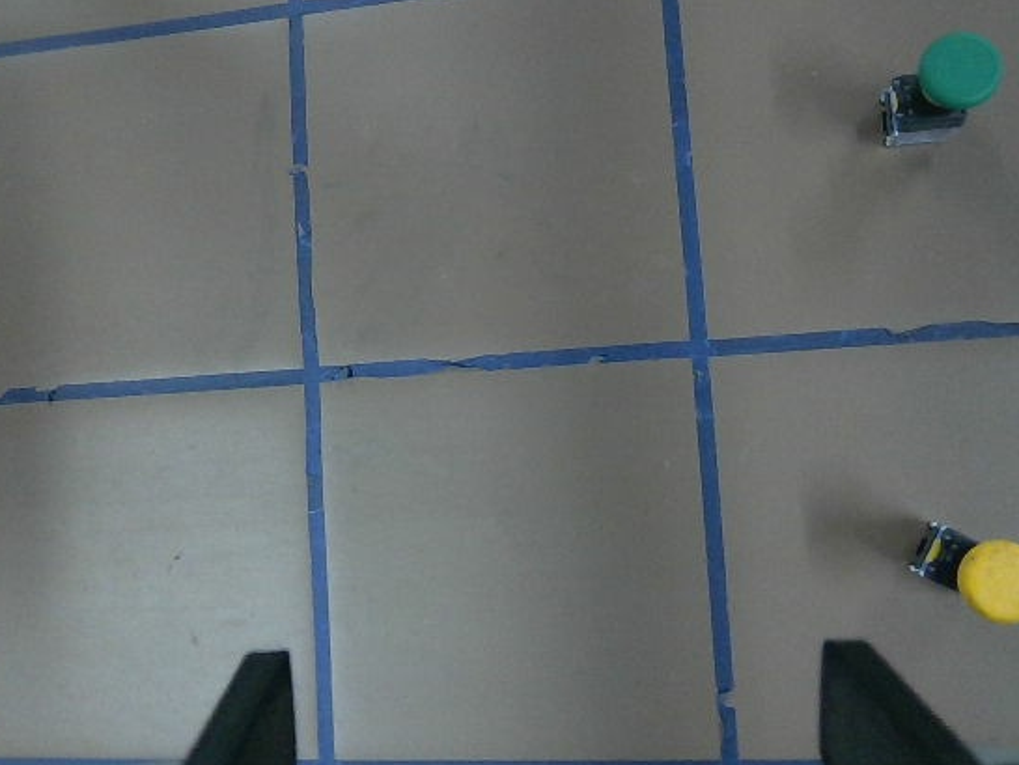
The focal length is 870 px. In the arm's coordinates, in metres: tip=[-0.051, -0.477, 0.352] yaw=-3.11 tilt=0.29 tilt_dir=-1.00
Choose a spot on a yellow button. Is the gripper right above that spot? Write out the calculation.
Yellow button: at (1003, 577)
Going straight down, the gripper lands at: (605, 531)
Gap right in the image ≈ 0.186 m
Gap up in the image ≈ -0.018 m
Image right, in the arm's axes = (cos(yaw), sin(yaw)) = (cos(-3.11), sin(-3.11)) = (-1.000, -0.032)
Image up, in the arm's axes = (-sin(yaw), cos(yaw)) = (0.032, -1.000)
Move = gap right × image right + gap up × image up = 0.186 × (-1.000, -0.032) + (-0.018) × (0.032, -1.000) = (-0.187, 0.012) m
New position = tip + move = (-0.051, -0.477) + (-0.187, 0.012) = (-0.238, -0.465) m
Distance to move = √((-0.187)² + 0.012²) = 0.187 m
Lined up (within 0.02 m)? 0.187 ≥ 0.02, so no
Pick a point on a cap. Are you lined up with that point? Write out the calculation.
Cap: at (962, 68)
Going straight down, the gripper lands at: (605, 531)
Gap right in the image ≈ 0.183 m
Gap up in the image ≈ 0.225 m
Image right, in the arm's axes = (cos(yaw), sin(yaw)) = (cos(-3.11), sin(-3.11)) = (-1.000, -0.032)
Image up, in the arm's axes = (-sin(yaw), cos(yaw)) = (0.032, -1.000)
Move = gap right × image right + gap up × image up = 0.183 × (-1.000, -0.032) + 0.225 × (0.032, -1.000) = (-0.176, -0.231) m
New position = tip + move = (-0.051, -0.477) + (-0.176, -0.231) = (-0.227, -0.708) m
Distance to move = √((-0.176)² + (-0.231)²) = 0.290 m
Lined up (within 0.02 m)? 0.290 ≥ 0.02, so no
